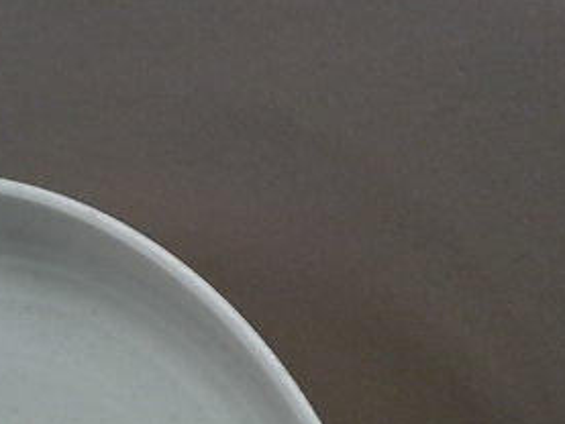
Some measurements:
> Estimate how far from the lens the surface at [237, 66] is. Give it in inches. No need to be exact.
8 inches
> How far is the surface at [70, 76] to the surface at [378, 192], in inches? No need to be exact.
3 inches
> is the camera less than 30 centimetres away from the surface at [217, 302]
yes
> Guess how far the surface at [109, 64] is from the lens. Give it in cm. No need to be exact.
21 centimetres
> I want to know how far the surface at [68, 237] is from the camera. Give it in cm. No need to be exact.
20 centimetres
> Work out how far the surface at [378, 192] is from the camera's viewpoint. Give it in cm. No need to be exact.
20 centimetres
